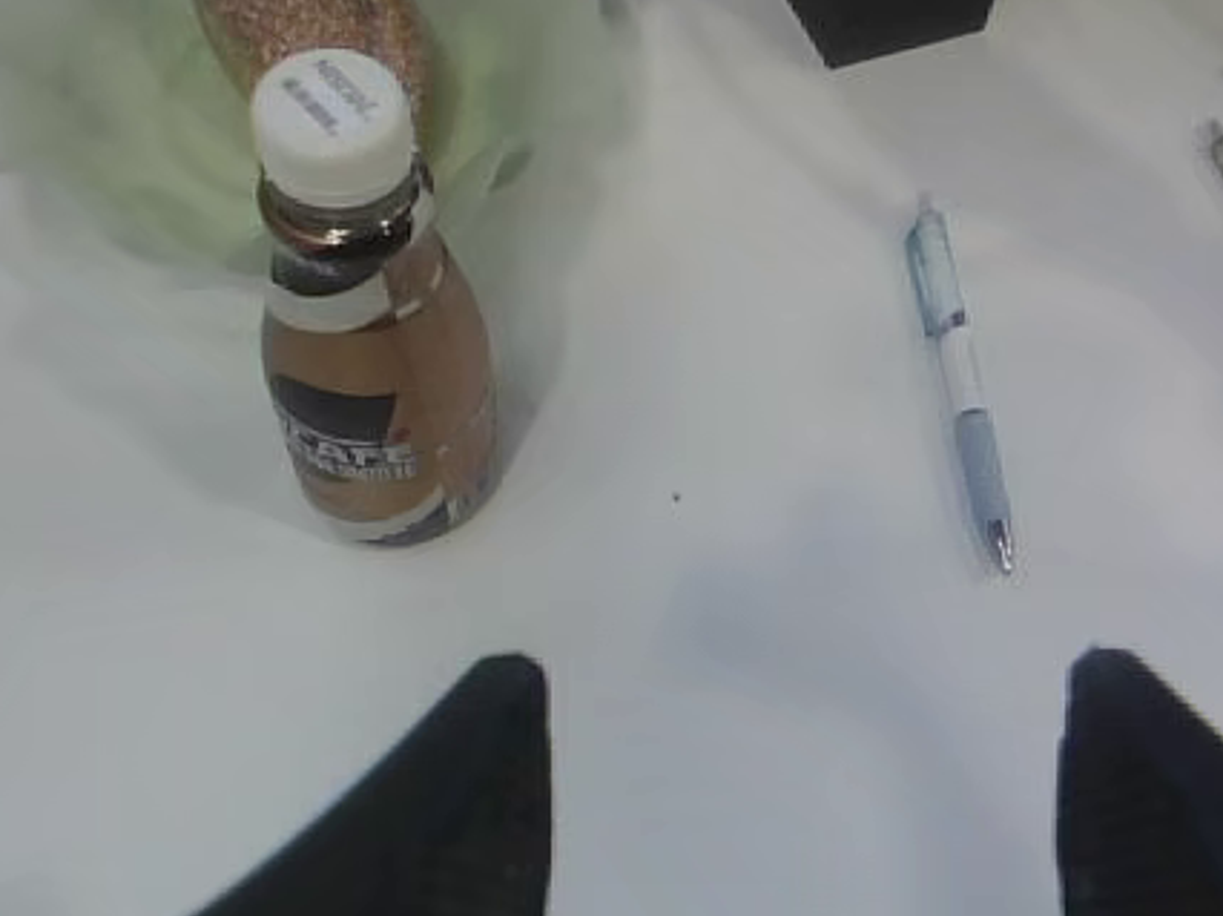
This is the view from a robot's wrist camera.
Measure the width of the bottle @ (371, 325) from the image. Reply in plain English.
The real-world width of the bottle @ (371, 325) is close to 4.8 centimeters.
